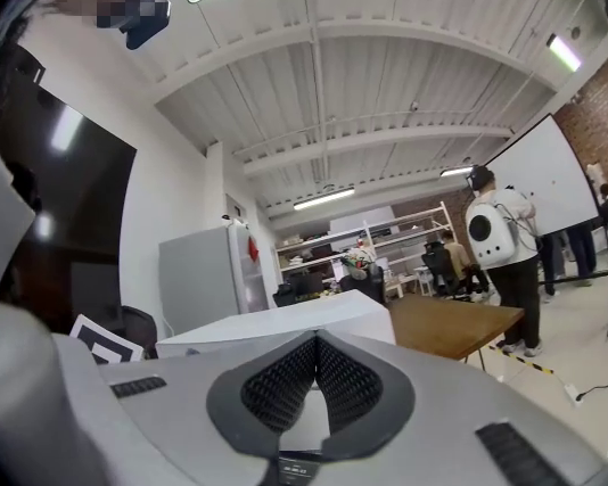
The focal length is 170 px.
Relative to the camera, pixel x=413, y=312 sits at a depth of 90 centimetres.
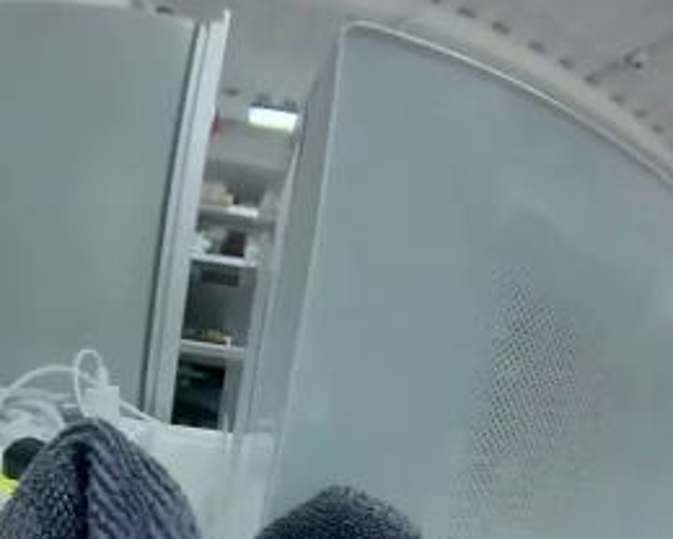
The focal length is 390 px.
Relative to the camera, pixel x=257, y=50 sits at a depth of 290 centimetres.
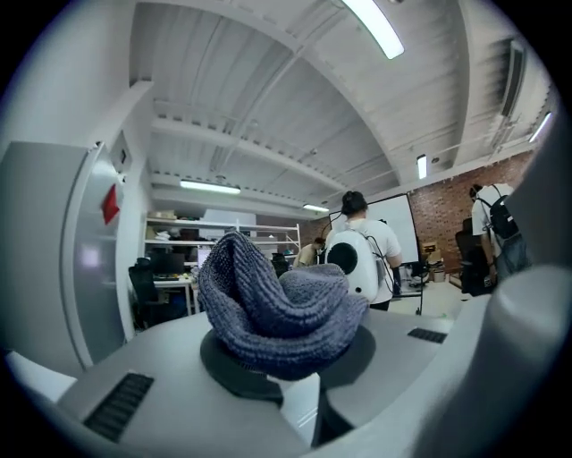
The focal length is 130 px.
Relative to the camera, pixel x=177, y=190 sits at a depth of 266 centimetres.
